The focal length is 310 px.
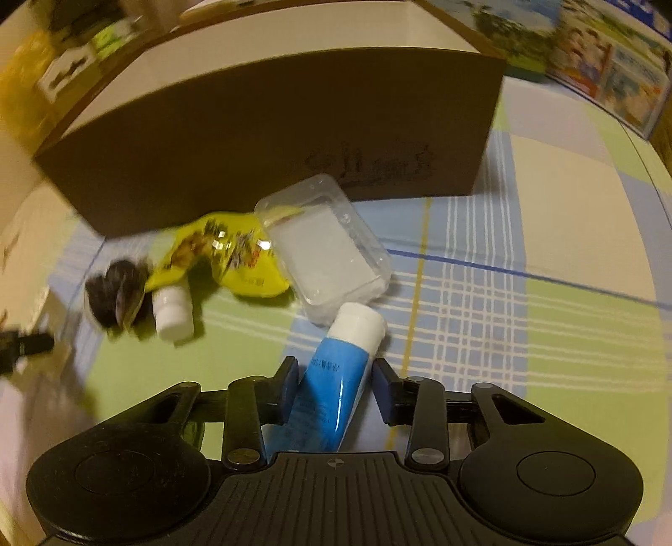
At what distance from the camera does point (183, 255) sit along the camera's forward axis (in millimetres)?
189

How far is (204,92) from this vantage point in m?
0.137

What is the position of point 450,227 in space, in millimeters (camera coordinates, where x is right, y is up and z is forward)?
(81, 45, 210)

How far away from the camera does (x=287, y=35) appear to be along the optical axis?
0.282m

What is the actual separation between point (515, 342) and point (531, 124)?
0.265m

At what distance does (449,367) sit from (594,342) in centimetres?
11.1

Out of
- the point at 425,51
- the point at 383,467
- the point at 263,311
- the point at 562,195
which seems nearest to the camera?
the point at 383,467

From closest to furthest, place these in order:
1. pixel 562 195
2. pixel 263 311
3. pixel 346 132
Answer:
pixel 346 132 → pixel 263 311 → pixel 562 195

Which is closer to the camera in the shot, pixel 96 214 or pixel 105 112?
pixel 105 112

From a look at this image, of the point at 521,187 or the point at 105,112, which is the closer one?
the point at 105,112

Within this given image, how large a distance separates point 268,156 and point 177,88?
75 mm

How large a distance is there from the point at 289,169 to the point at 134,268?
0.123 meters

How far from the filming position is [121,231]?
234 mm

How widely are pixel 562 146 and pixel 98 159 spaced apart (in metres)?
0.425

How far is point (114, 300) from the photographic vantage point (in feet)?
0.590

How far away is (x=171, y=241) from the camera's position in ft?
0.762

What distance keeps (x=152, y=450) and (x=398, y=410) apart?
0.074 meters

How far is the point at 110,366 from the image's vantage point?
0.599ft

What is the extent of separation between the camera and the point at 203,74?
12.7 centimetres

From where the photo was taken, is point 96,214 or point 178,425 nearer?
point 178,425

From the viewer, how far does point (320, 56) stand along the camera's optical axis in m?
0.126

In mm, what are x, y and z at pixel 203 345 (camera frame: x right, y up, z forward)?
(-85, -35, 186)

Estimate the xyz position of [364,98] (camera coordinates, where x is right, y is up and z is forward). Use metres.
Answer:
(0.016, 0.106, 0.150)
